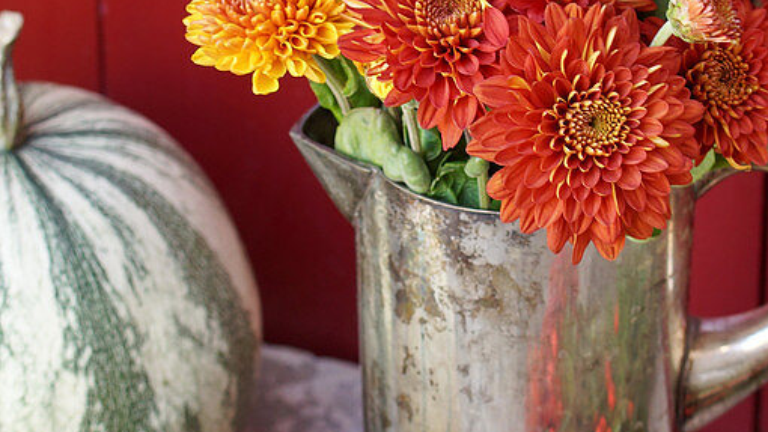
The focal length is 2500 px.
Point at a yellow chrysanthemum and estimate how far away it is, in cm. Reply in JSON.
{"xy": [268, 21], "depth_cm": 84.1}
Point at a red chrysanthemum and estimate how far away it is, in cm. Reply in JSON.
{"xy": [585, 131], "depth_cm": 77.7}
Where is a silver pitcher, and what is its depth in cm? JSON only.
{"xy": [541, 422], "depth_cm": 91.6}
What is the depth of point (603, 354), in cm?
91.2
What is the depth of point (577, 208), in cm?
77.9
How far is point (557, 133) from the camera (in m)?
0.780
